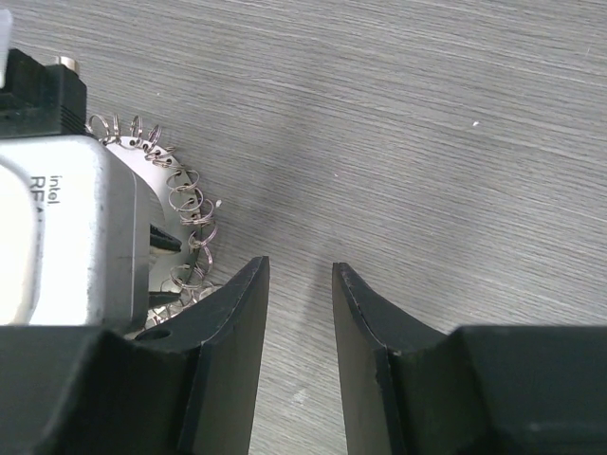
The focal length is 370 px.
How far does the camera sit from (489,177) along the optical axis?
0.728 feet

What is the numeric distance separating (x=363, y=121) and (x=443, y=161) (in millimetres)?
56

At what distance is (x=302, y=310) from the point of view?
236 mm

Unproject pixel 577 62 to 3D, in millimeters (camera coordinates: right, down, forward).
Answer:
(162, -98, 219)

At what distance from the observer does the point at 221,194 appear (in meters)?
0.25

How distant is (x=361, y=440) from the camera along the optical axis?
0.08 meters

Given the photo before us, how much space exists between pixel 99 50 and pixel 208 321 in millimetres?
288

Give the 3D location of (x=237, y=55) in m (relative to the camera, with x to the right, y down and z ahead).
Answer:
(-0.048, -0.121, 0.261)

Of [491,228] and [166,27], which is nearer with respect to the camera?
[491,228]

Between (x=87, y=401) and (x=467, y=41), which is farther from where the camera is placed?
(x=467, y=41)

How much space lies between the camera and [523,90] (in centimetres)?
22.3

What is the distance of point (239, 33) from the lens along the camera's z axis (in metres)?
0.26

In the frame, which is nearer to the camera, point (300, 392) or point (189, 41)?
point (300, 392)

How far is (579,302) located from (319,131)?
0.18 metres

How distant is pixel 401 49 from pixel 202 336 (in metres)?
0.23

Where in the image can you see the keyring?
(180, 204)

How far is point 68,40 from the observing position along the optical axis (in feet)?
0.95

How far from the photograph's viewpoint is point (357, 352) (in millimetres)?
82
